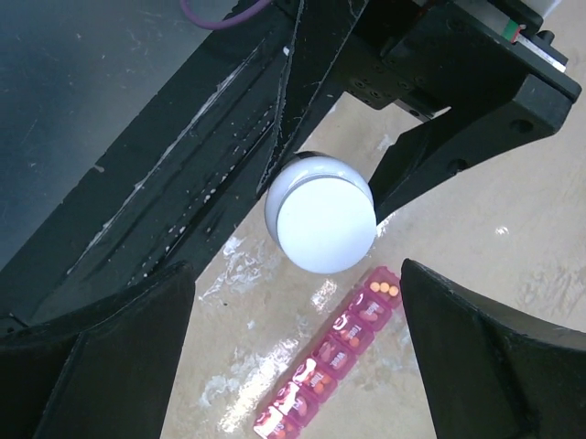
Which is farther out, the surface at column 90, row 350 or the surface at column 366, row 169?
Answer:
The surface at column 366, row 169.
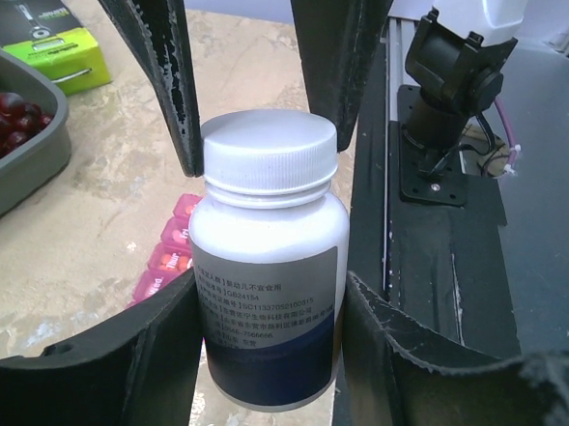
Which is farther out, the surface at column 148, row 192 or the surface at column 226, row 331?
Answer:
The surface at column 148, row 192.
